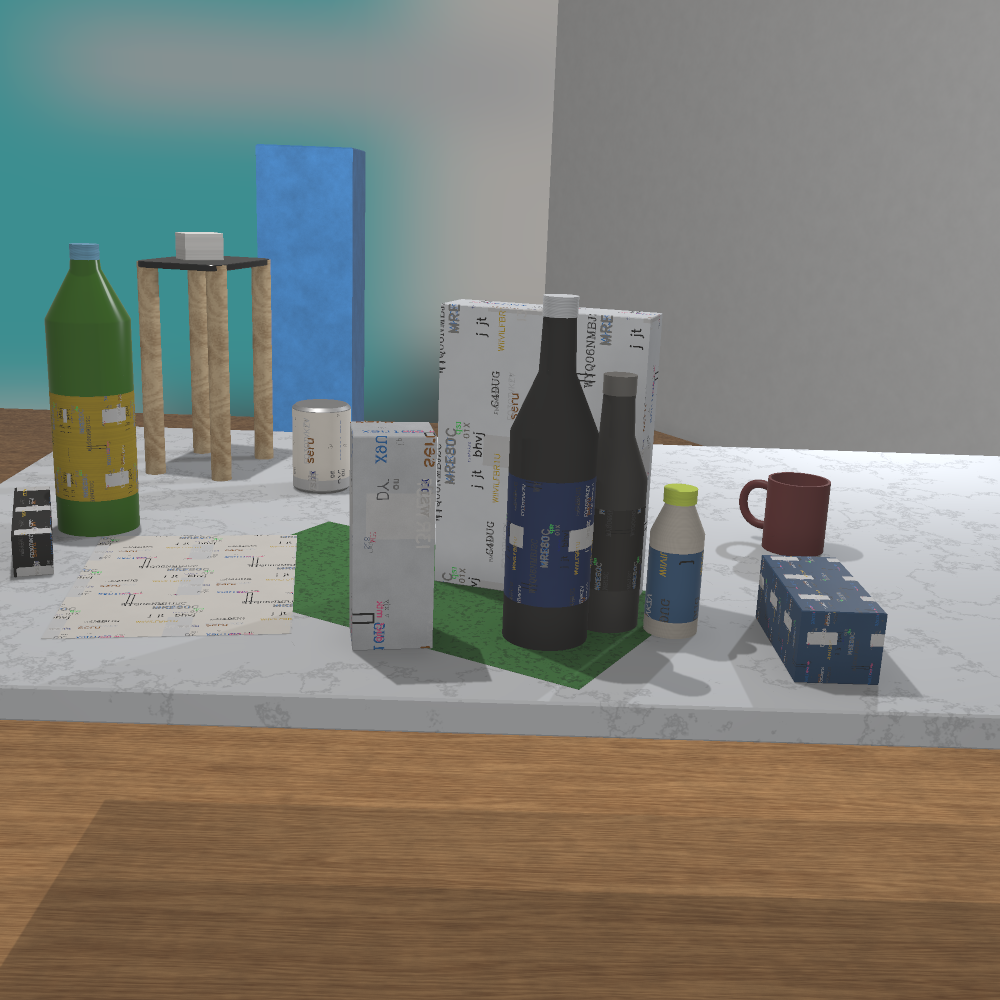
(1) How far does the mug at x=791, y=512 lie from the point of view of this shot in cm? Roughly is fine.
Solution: 129
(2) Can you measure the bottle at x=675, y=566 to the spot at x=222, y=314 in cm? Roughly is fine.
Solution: 73
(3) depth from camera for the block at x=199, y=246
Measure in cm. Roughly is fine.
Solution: 151
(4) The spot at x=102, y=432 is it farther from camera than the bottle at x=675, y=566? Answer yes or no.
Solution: yes
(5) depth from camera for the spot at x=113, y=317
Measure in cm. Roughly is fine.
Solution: 123
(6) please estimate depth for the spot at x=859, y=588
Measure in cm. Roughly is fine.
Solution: 101
